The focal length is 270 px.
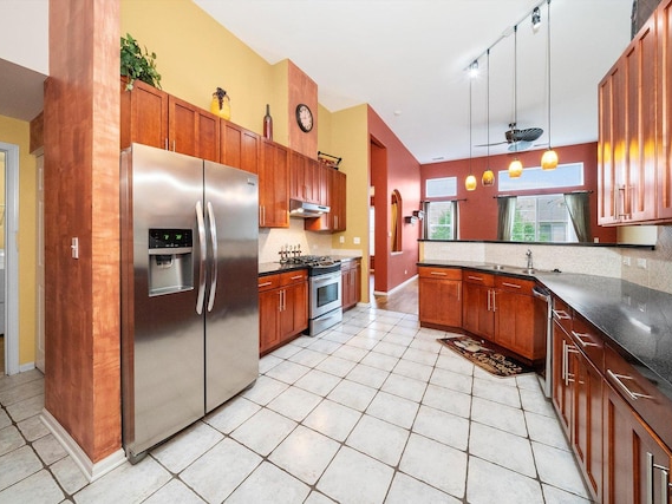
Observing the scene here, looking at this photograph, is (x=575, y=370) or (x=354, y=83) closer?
(x=575, y=370)

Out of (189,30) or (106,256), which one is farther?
(189,30)

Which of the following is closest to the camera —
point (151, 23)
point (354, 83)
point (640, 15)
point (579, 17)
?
point (640, 15)

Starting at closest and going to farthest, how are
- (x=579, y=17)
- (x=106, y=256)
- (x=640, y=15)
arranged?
(x=106, y=256), (x=640, y=15), (x=579, y=17)

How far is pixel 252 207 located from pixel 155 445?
5.82 feet

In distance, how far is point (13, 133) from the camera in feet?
8.12

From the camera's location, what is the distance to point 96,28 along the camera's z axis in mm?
1469

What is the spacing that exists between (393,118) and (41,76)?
5.43m

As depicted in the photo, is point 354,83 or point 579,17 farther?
point 354,83

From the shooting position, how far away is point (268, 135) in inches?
142

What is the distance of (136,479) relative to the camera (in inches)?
57.3

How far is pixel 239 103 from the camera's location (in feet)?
11.7

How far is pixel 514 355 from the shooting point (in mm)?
2967

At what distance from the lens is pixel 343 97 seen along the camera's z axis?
16.4ft

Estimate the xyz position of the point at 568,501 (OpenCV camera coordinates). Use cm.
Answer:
(115, 124, 139)

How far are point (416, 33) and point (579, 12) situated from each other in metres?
1.74

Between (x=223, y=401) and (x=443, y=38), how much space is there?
15.5ft

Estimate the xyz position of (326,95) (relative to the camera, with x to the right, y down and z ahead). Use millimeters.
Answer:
(-190, -2865, 4938)

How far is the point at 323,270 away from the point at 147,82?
2707mm

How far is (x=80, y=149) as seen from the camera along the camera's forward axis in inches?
60.1

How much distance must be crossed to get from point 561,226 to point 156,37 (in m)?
9.70

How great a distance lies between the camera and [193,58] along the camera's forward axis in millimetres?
3017

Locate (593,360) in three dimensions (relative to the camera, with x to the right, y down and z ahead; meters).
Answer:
(1.19, 0.50, 1.30)
